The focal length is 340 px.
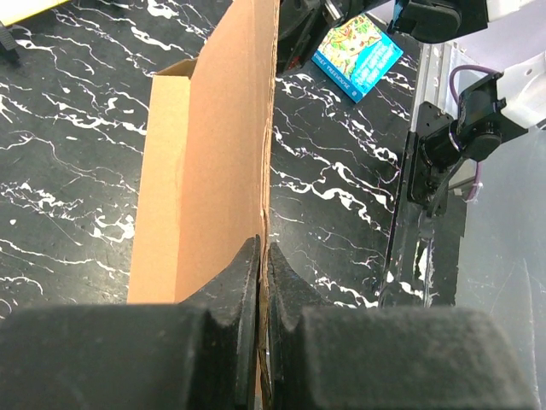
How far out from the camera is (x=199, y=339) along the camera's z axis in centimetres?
3.5

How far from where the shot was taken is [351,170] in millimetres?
481

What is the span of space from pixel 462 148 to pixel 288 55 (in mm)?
303

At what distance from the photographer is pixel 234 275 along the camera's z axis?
101mm

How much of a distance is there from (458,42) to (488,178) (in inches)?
11.44

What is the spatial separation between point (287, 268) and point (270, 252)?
19 mm

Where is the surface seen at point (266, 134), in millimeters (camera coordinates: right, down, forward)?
(0, -29, 134)

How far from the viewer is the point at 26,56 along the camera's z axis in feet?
1.20

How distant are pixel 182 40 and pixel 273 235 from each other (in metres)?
0.29

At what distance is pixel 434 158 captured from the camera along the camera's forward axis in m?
0.52

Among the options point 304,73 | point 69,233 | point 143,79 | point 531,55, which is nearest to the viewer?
point 69,233

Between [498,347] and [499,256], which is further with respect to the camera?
[499,256]

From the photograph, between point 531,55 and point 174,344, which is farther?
point 531,55

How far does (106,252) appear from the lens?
0.34 metres

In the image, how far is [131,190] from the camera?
36.3cm

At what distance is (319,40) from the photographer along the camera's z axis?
0.968 ft

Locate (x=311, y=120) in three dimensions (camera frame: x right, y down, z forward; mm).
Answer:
(65, -124, 481)
